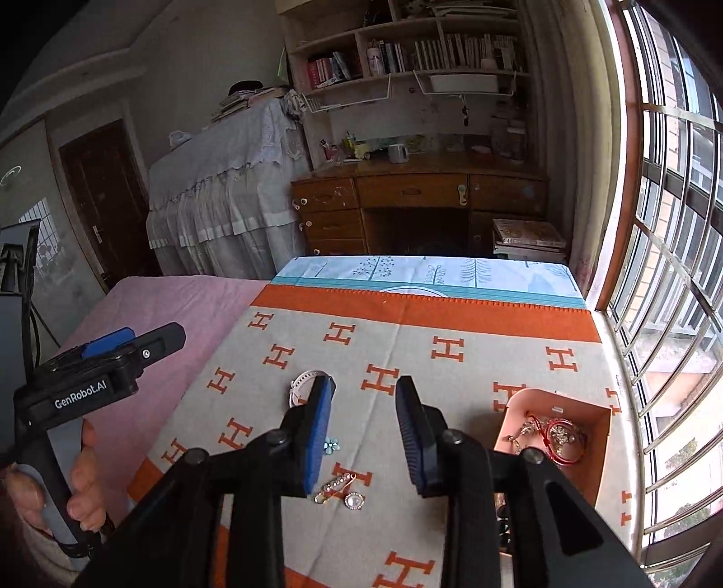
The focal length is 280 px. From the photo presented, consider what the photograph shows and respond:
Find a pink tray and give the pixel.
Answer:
[601, 452]

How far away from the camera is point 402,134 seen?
1.367 meters

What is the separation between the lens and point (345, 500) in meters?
0.240

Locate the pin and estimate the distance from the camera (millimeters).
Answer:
(335,487), 257 millimeters

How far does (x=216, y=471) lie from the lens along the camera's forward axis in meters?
0.065

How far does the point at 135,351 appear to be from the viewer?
4.54 inches

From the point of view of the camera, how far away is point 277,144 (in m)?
1.215

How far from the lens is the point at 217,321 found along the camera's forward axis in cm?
76.3

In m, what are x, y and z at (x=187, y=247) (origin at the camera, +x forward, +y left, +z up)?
(1.621, 1.224, 0.448)

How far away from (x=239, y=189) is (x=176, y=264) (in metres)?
1.064

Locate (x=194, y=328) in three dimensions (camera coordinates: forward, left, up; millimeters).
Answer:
(763, 536, -52)

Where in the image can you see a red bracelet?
(561,439)

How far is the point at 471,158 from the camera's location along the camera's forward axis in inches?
44.57

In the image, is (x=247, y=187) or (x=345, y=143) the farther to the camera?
(x=345, y=143)

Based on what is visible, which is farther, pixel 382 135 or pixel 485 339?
pixel 382 135

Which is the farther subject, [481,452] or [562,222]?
[562,222]

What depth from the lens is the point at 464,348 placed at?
37.5cm

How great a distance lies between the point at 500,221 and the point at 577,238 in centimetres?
33.3

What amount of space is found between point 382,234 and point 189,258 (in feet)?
4.534

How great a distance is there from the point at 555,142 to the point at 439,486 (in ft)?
4.001
